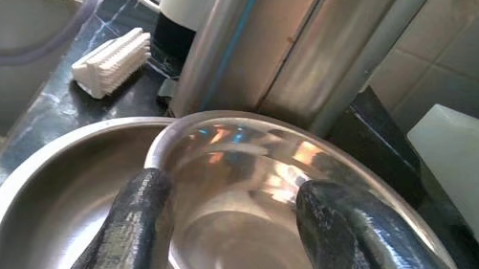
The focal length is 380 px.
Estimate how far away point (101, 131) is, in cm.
18.7
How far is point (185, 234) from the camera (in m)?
0.19
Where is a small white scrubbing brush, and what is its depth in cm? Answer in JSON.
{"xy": [112, 61], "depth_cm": 26.1}
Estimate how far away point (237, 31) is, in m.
0.22
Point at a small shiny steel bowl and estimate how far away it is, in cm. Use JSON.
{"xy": [277, 256], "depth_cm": 19.5}
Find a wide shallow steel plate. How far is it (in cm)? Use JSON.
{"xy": [30, 237], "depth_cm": 15.0}
